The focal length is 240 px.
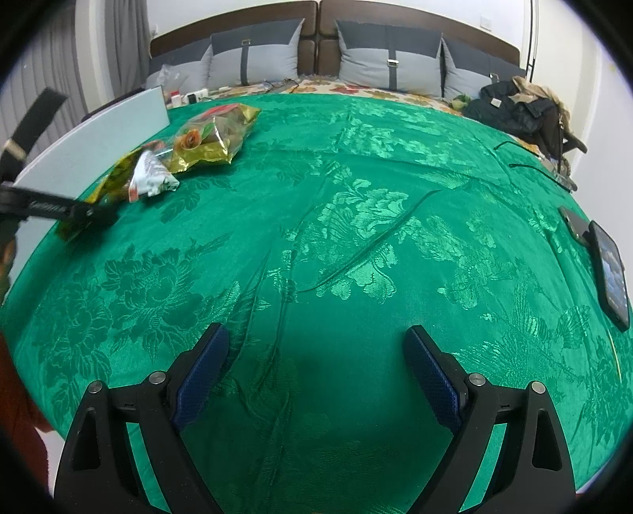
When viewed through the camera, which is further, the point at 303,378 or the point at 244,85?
the point at 244,85

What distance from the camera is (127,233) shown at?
17.4 cm

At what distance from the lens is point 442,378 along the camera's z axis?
71 millimetres

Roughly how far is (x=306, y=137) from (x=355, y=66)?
1.078 m

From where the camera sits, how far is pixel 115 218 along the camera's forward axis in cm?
19.2

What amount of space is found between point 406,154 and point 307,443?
29.2cm

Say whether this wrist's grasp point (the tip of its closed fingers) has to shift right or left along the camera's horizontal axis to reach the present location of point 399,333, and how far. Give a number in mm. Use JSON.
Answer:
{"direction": "right", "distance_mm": 44}

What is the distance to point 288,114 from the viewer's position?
1.202ft

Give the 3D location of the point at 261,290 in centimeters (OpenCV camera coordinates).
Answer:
(-2.9, 1.6, 13.5)

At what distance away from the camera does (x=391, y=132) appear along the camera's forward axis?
0.304 metres

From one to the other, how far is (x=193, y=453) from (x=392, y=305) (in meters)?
0.128

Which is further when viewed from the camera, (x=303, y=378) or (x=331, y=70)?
(x=331, y=70)

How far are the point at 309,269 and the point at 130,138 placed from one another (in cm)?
44.7

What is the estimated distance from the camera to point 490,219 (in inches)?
7.07

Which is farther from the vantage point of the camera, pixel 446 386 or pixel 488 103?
pixel 488 103

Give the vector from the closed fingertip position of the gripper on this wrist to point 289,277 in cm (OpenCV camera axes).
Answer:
(-1.5, -2.8, 1.2)

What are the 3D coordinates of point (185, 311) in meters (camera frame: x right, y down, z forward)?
(-0.073, 0.029, 0.126)

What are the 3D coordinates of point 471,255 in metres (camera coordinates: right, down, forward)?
(0.116, -0.005, 0.151)

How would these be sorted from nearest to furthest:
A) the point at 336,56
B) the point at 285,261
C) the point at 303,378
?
the point at 303,378 → the point at 285,261 → the point at 336,56

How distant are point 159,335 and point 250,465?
86 mm

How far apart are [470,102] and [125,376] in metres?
1.345

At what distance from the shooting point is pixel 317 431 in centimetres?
8.7

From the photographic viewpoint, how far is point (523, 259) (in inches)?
5.80

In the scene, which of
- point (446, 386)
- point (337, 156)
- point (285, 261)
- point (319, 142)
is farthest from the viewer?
point (319, 142)

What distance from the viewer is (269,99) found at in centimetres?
46.2

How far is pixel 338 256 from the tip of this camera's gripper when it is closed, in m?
0.048

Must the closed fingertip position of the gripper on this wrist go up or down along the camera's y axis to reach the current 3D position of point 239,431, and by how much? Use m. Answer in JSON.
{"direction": "down", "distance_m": 0.038}
